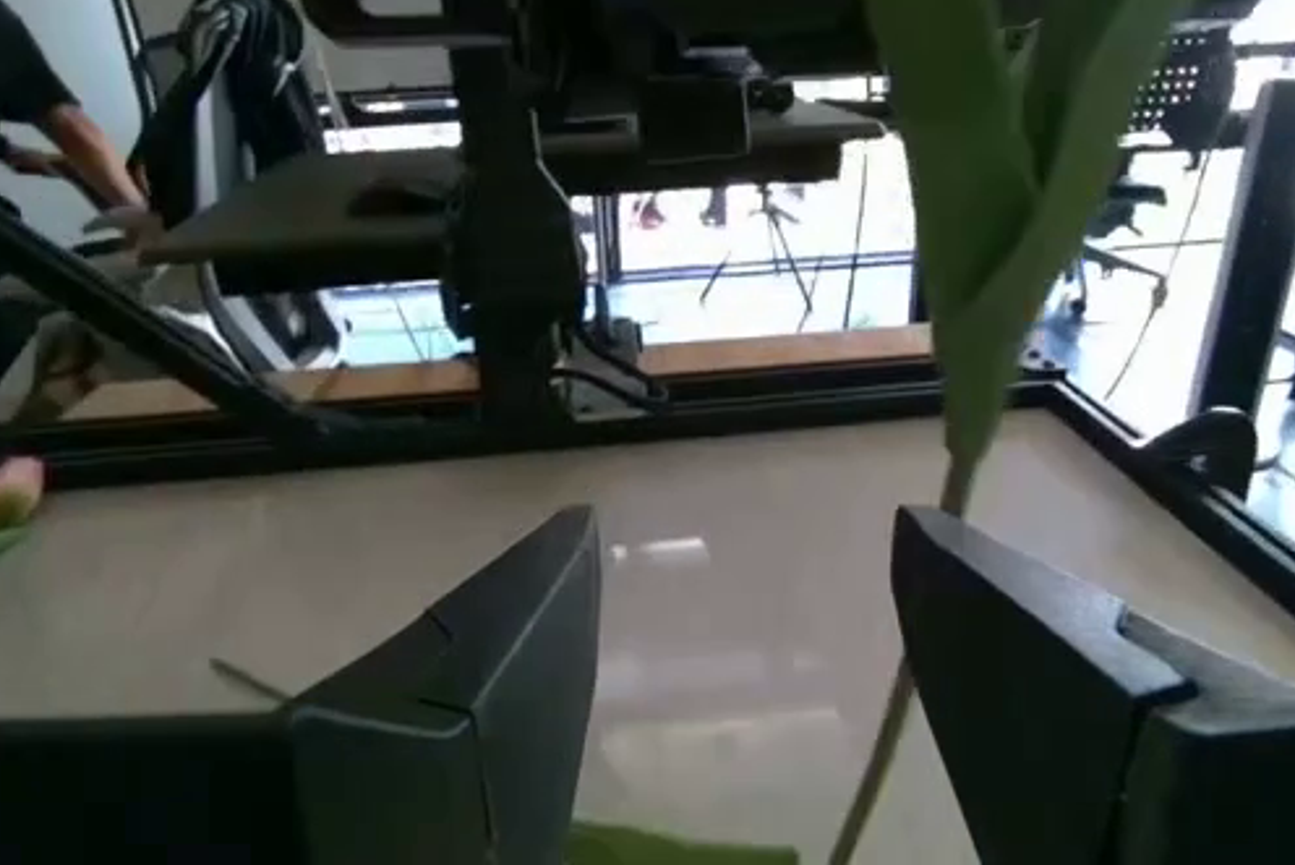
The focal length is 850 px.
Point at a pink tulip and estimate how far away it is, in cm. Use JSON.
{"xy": [3, 495], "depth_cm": 49.5}
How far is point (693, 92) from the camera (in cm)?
26.8
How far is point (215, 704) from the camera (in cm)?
36.5
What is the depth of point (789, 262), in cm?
362.7
